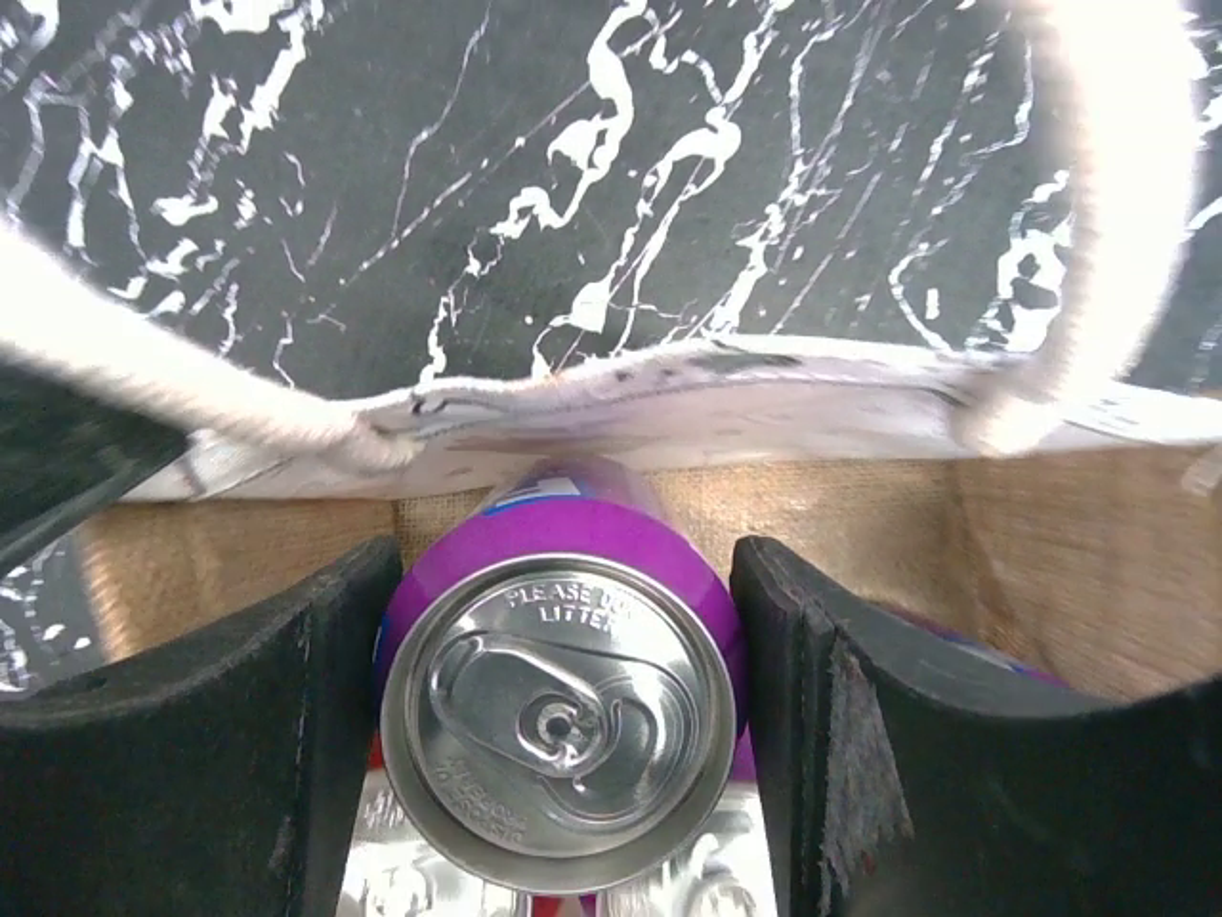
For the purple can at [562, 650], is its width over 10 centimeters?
no
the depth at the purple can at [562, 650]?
I'd estimate 110 millimeters.
